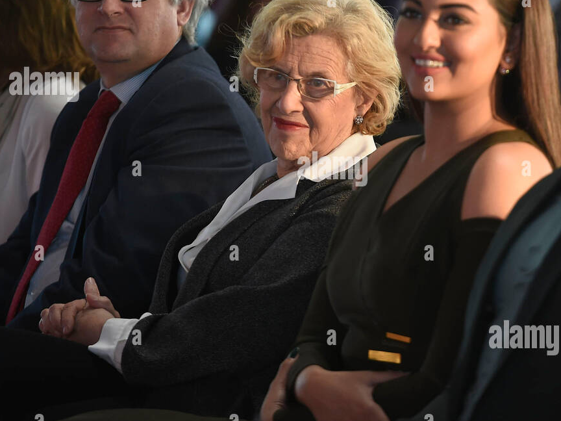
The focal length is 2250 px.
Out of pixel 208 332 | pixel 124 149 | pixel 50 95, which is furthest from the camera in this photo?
pixel 50 95

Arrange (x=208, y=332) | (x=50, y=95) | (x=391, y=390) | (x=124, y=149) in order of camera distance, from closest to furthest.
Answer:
(x=391, y=390), (x=208, y=332), (x=124, y=149), (x=50, y=95)

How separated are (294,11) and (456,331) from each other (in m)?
1.44

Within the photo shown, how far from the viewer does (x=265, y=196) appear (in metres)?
4.76

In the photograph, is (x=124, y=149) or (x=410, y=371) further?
(x=124, y=149)

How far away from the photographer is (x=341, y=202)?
4545mm

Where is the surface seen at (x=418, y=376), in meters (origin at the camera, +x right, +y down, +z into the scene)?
(0.22, 0.27, 3.62)

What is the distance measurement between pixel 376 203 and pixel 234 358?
0.61 metres

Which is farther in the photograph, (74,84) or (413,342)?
(74,84)

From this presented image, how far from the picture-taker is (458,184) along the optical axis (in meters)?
3.66

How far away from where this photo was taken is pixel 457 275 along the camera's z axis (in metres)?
3.58

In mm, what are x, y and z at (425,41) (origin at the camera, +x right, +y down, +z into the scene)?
(242, -281, 3744)

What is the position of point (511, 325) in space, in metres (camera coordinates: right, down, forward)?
(0.35, 0.17, 3.40)

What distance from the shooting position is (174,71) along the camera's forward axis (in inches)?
224

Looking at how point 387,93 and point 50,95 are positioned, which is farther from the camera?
point 50,95

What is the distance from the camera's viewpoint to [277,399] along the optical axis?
414 cm

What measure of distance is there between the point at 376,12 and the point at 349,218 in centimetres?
97

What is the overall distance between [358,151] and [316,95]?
0.49 feet

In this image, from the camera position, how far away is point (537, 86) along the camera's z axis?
12.3ft

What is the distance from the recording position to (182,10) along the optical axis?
6009mm

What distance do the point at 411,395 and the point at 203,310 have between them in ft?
3.07

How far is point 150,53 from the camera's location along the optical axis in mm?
5879

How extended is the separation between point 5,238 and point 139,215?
1415 millimetres
